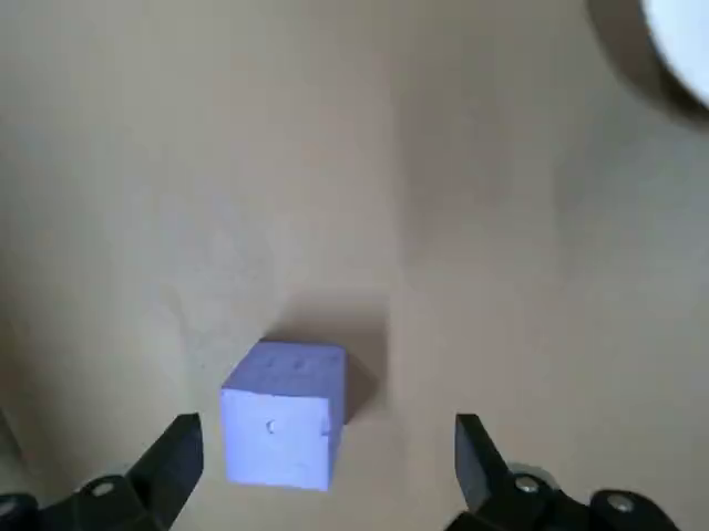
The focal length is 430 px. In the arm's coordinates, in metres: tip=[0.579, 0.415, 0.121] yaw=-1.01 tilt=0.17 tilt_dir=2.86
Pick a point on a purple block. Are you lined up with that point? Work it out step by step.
Purple block: pixel (284, 393)
Spot straight below the gripper: (366, 313)
Error right in the image ≈ -0.036 m
Error up in the image ≈ -0.025 m
Image right, in the arm's axes = (cos(yaw), sin(yaw)) = (cos(-1.01), sin(-1.01)) = (0.532, -0.847)
Image up, in the arm's axes = (-sin(yaw), cos(yaw)) = (0.847, 0.532)
Move = error right · image right + error up · image up = -0.036 · (0.532, -0.847) + (-0.025) · (0.847, 0.532) = (-0.040, 0.017) m
Goal = tip + move = (0.579, 0.415) + (-0.040, 0.017) = (0.539, 0.432) m
Length of the move = √((-0.040)² + 0.017²) = 0.043 m
Lined up (within 0.02 m)? 0.043 ≥ 0.02, so no
